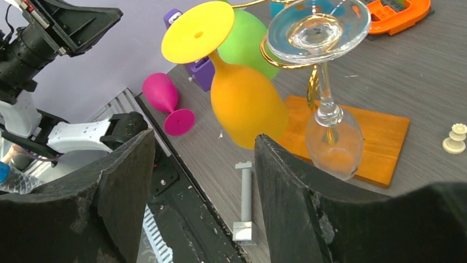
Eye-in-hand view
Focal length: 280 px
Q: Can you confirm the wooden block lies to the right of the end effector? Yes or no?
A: Yes.
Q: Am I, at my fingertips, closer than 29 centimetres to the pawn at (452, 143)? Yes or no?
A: No.
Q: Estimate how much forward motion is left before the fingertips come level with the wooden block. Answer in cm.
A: 18.5 centimetres.
